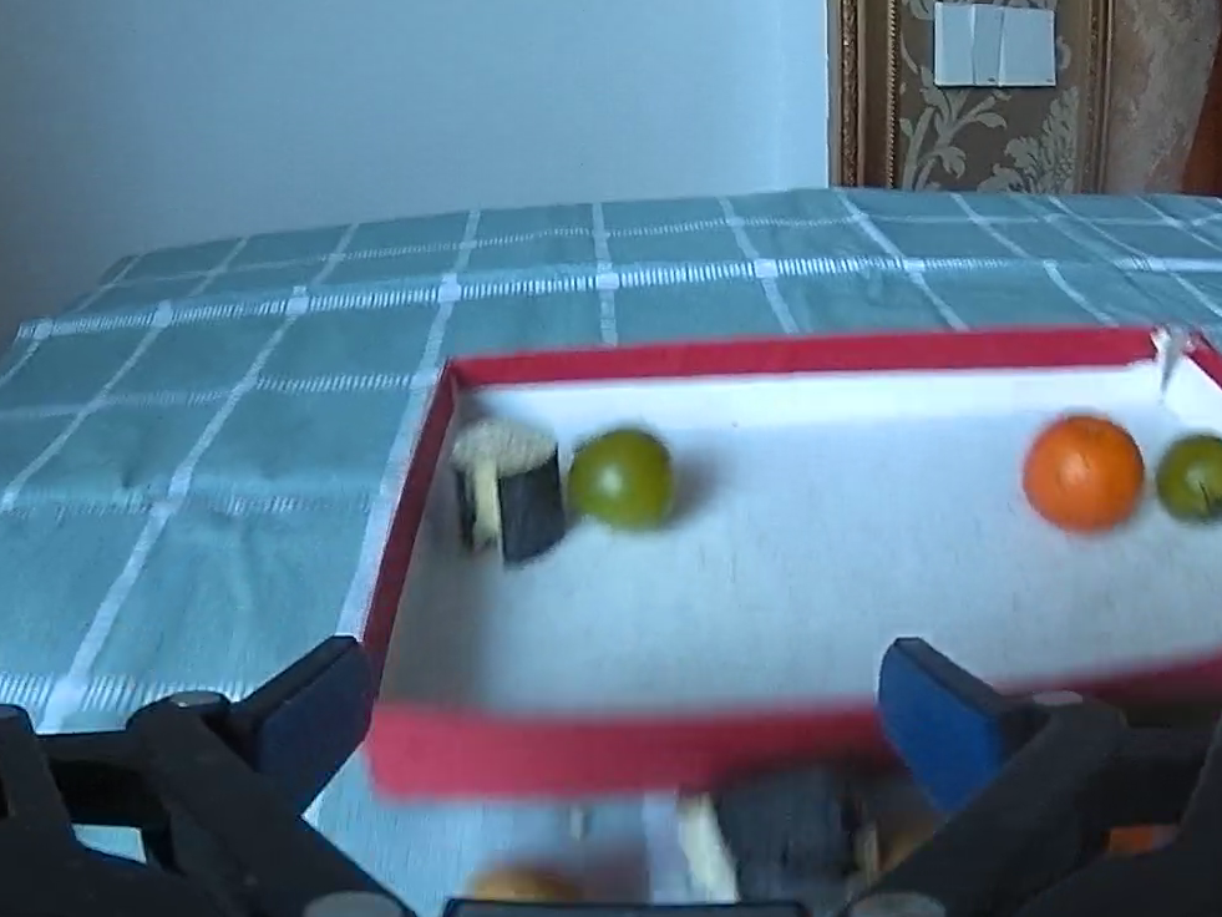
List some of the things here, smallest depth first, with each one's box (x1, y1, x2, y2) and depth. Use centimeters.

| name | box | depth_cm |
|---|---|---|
| orange fruit | [465, 863, 583, 903] | 16.2 |
| orange fruit | [1023, 414, 1145, 532] | 27.5 |
| green round fruit | [567, 429, 675, 530] | 28.5 |
| white light switch | [933, 1, 1056, 87] | 85.7 |

